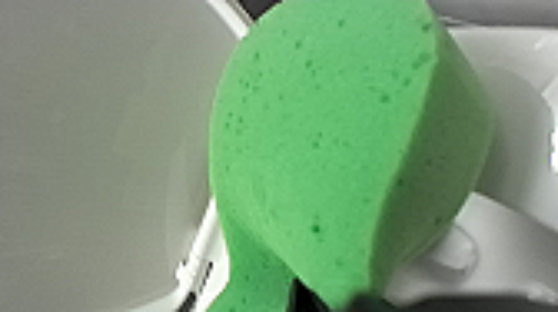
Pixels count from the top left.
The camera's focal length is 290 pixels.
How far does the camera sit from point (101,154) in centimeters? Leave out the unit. 22.1
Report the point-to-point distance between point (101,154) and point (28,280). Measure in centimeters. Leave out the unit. 11.7
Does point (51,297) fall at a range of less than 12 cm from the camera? no
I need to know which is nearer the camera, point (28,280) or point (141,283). point (28,280)
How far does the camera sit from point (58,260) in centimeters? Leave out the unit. 23.3
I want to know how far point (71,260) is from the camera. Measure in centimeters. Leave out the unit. 23.8
